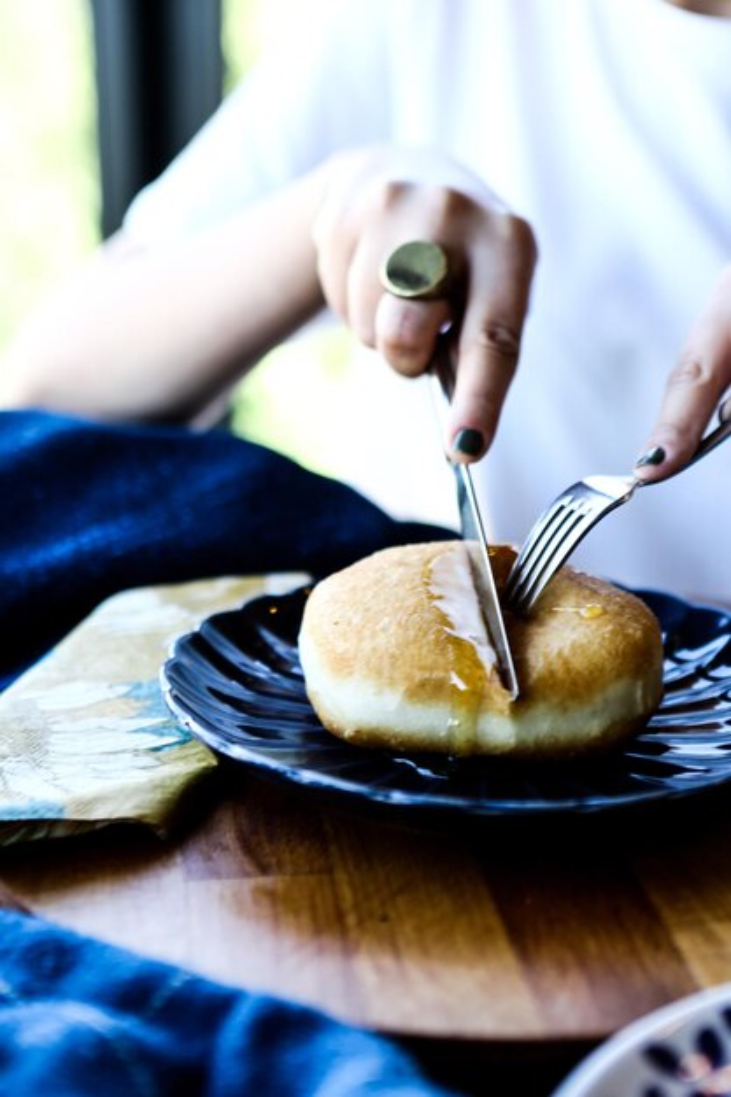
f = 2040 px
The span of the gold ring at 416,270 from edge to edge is 2cm.
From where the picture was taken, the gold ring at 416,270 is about 68cm away.
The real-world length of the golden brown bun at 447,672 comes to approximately 10cm.
